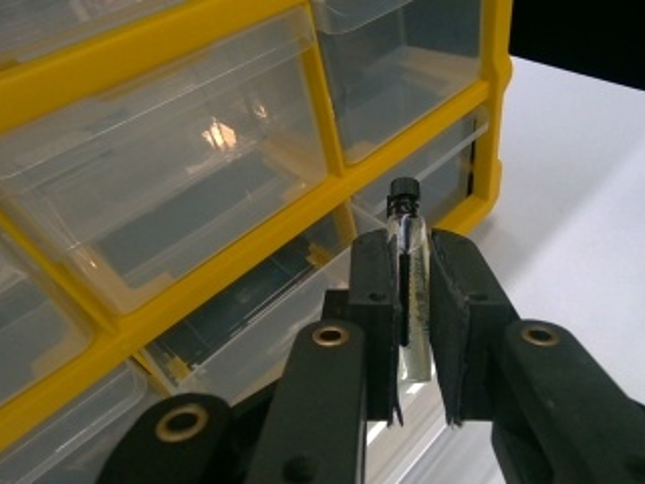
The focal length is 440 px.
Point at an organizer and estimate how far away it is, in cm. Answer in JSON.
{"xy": [138, 178], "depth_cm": 15.4}
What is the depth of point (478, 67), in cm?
26.5
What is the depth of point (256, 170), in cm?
19.2
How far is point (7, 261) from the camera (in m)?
0.136
